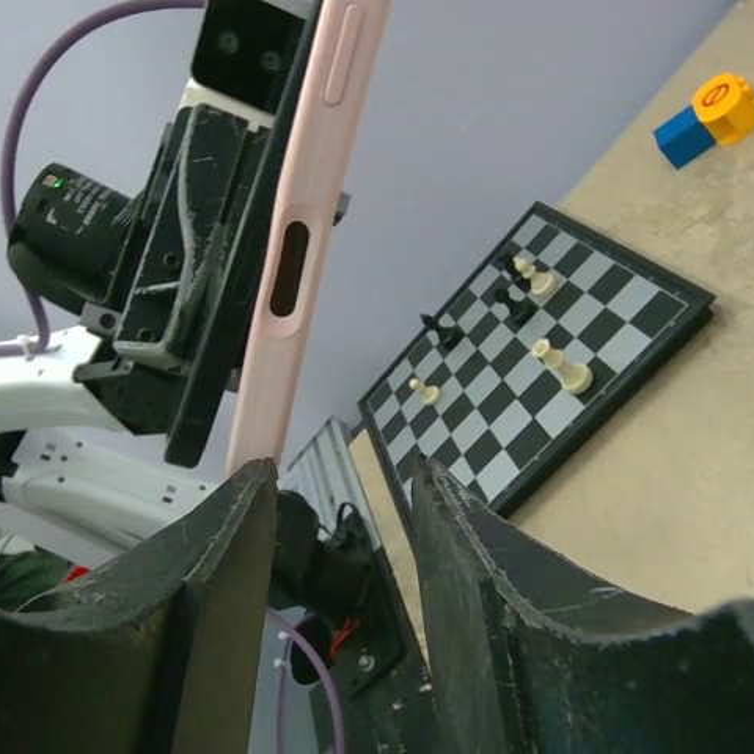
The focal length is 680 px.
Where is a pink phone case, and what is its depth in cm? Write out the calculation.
Pixel: (283, 349)
Edges: (272, 227), (327, 240)
Span in pixels = √((327 − 272)² + (240 − 227)²) = 57 px
True span ≈ 1.1 cm
Distance = focal length × true span / span in pixels = 680 × 1.1 / 57 = 13.1 cm
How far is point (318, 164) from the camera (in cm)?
13.1
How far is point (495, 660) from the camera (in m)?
0.065
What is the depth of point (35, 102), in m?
0.744
